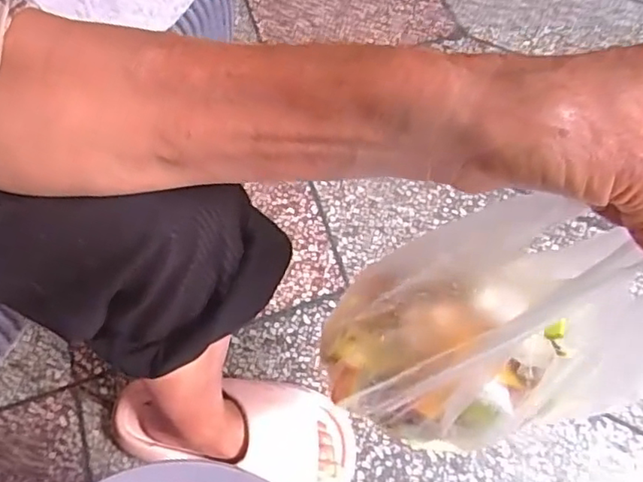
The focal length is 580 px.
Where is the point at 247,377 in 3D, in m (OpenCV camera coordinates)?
(-0.092, 0.166, 0.724)

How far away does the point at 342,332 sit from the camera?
16.73 inches

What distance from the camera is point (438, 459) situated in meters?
0.717

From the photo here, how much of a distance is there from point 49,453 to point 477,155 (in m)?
0.646

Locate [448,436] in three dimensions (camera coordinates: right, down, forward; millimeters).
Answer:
(87, 135, 426)

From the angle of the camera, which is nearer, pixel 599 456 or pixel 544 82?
pixel 544 82

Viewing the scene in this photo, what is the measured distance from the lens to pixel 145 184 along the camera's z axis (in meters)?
0.243

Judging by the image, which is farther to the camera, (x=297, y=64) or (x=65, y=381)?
(x=65, y=381)

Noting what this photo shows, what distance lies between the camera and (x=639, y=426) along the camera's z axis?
2.513 feet

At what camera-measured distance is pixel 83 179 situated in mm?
236

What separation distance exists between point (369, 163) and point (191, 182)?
7.7 centimetres

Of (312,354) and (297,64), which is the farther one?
(312,354)

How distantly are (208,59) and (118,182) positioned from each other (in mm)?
66

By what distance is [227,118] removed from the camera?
0.732ft

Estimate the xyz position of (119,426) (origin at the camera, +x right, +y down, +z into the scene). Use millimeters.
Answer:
(-234, 212, 669)

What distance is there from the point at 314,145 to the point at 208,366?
0.313 meters

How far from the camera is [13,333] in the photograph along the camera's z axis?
616 mm

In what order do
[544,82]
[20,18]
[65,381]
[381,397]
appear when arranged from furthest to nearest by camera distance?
1. [65,381]
2. [381,397]
3. [20,18]
4. [544,82]

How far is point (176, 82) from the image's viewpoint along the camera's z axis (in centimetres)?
22.1

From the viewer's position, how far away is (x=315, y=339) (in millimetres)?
757

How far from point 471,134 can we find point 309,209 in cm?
63.8

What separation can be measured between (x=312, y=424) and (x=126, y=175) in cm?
50.2

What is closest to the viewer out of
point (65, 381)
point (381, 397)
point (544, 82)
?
point (544, 82)
